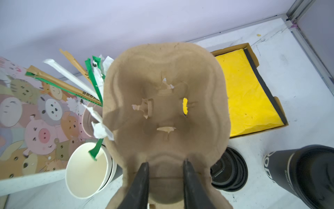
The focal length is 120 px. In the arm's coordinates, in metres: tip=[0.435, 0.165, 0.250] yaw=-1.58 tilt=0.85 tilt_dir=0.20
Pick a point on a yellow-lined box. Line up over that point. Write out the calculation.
Yellow-lined box: at (247, 94)
Going straight down, the gripper lands at: (163, 168)
Error right in the picture ≈ 0.164 m
Error up in the picture ≈ 0.128 m
Picture right, in the arm's axes = (cos(yaw), sin(yaw)) = (cos(-1.58), sin(-1.58)) = (-0.009, -1.000)
Picture up, in the arm's axes = (-sin(yaw), cos(yaw)) = (1.000, -0.009)
Move = error right · picture right + error up · picture up = 0.164 · (-0.009, -1.000) + 0.128 · (1.000, -0.009) = (0.127, -0.165) m
New position = tip + move = (0.435, 0.165) + (0.127, -0.165) = (0.562, 0.000) m
Length of the move = √(0.127² + (-0.165)²) = 0.208 m
Lined up before moving (within 0.02 m)? 0.208 ≥ 0.02, so no
